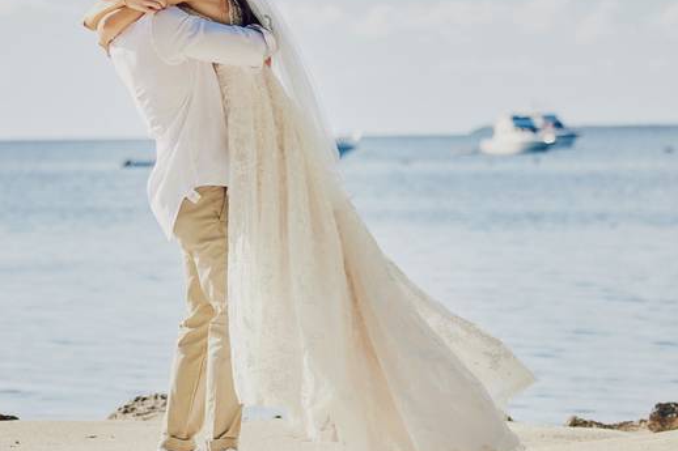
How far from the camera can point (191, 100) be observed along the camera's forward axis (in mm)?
5925

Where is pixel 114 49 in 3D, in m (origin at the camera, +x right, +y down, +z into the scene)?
(-0.94, -0.74, 5.98)

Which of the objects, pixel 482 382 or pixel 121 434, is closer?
pixel 482 382

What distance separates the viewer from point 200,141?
5.93 metres

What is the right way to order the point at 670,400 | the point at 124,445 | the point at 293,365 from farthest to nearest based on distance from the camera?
the point at 670,400, the point at 124,445, the point at 293,365

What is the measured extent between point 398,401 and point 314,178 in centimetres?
99

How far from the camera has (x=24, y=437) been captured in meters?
7.89

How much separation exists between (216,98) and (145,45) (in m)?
0.37

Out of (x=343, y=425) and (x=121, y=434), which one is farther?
(x=121, y=434)

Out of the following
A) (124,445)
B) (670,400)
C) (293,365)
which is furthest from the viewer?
(670,400)

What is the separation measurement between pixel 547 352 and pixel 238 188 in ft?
30.5

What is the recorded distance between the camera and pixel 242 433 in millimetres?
7869

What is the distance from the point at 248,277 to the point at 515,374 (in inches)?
48.9

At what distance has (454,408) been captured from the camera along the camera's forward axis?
19.2ft

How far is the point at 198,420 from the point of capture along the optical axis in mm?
6318

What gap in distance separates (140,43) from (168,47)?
0.20 metres

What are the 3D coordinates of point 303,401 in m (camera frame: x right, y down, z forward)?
(-0.15, 0.73, 5.93)

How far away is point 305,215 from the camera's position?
589 cm

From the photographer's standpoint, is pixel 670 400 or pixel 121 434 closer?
pixel 121 434

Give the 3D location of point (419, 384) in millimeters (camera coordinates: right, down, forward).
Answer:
(327, 647, 5845)

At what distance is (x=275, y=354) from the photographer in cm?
582

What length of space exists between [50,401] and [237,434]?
20.8 feet

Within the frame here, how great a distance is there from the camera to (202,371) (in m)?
6.27
